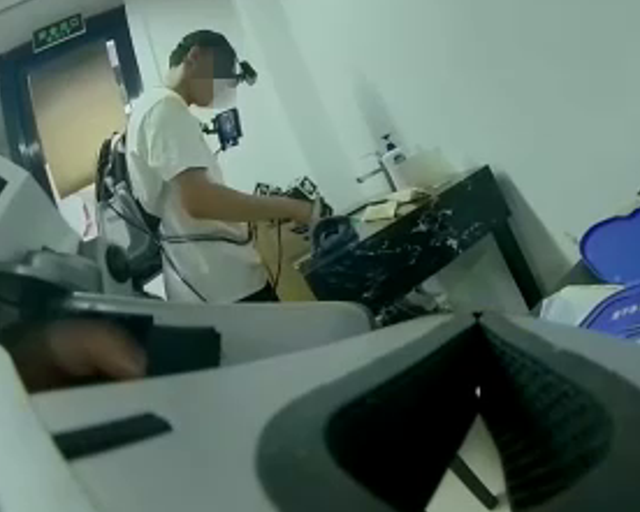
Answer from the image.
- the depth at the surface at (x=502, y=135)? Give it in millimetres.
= 673
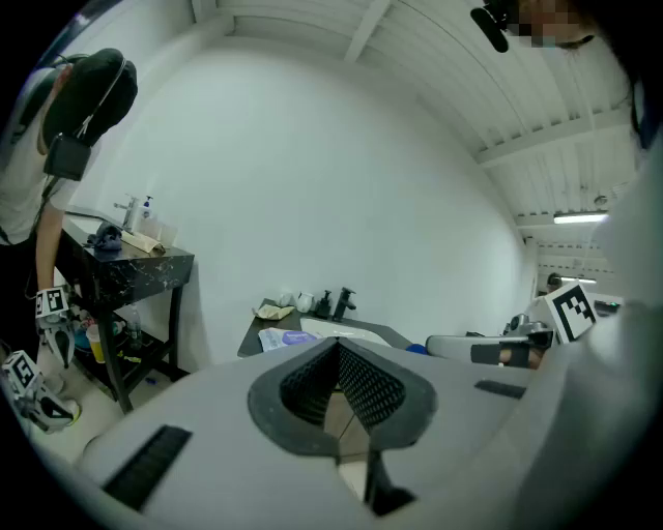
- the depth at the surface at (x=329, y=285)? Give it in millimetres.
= 833
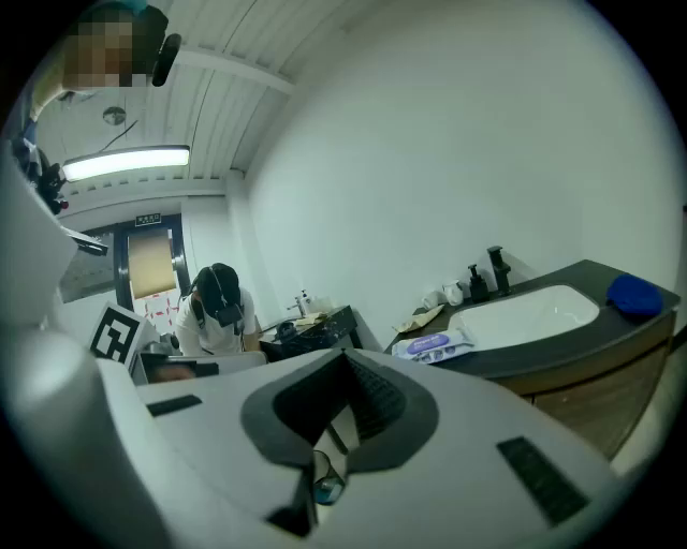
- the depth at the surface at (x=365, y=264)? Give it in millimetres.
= 891
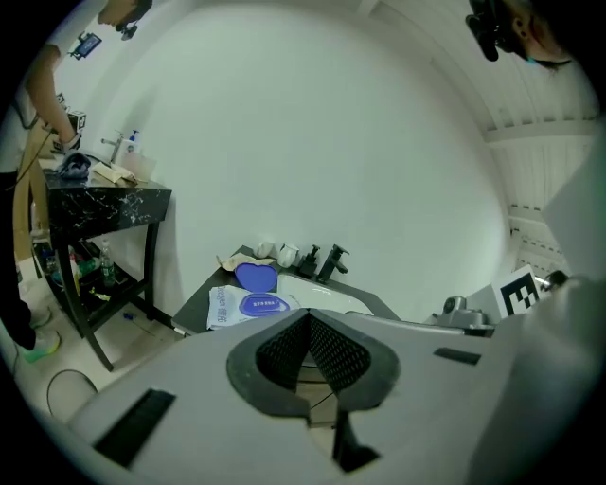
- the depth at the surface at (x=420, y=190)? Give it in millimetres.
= 658
